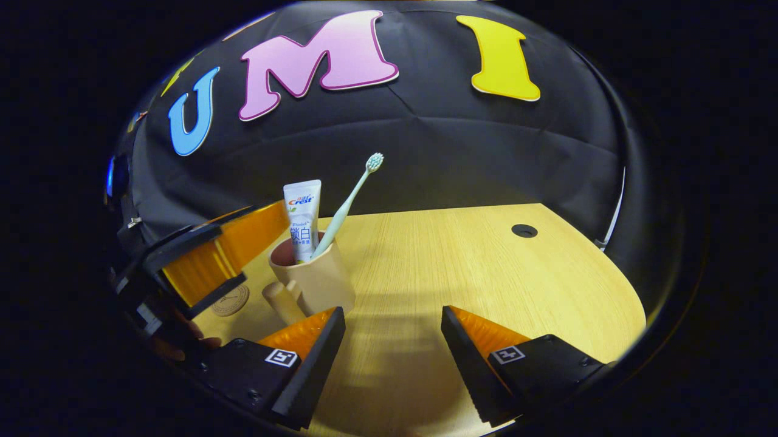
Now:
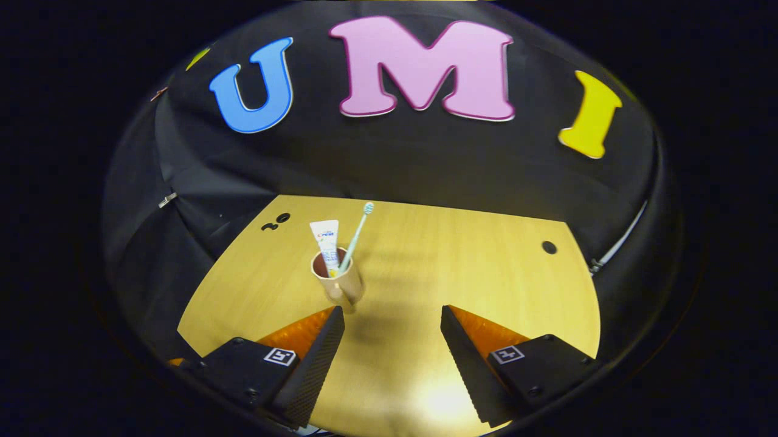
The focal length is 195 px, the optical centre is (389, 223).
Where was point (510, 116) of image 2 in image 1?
[395, 74]
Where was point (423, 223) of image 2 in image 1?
[339, 231]
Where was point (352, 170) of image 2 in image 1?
[263, 182]
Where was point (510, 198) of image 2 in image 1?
[446, 179]
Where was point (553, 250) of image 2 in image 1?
[533, 231]
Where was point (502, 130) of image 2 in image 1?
[396, 91]
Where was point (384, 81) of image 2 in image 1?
[270, 82]
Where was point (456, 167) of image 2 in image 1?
[357, 151]
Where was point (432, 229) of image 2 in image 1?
[347, 235]
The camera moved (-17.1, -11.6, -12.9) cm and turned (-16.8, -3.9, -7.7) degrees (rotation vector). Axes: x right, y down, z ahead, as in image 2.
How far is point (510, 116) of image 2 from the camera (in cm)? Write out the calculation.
In image 1: (395, 74)
Lens distortion: too large to triangulate
Depth by eye ~ 28.3 cm
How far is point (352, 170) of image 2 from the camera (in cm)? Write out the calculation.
In image 1: (263, 182)
Lens distortion: too large to triangulate
Depth by eye ~ 51.3 cm
